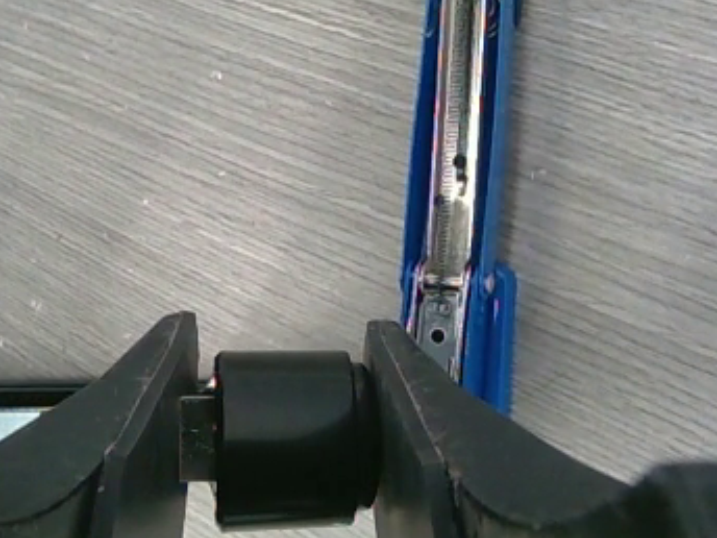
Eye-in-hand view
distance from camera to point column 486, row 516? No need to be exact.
Roughly 6 centimeters from the viewpoint.
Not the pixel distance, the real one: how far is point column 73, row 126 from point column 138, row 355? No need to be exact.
It comes to 21 centimeters.
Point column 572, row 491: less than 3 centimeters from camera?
no
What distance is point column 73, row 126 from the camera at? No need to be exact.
The depth is 31 centimeters.
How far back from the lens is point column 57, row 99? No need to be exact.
The camera is 31 centimeters from point column 57, row 99.
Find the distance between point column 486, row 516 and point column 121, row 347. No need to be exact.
Close to 25 centimeters.
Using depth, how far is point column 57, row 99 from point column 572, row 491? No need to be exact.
Approximately 29 centimeters.
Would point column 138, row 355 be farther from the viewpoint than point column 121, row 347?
no
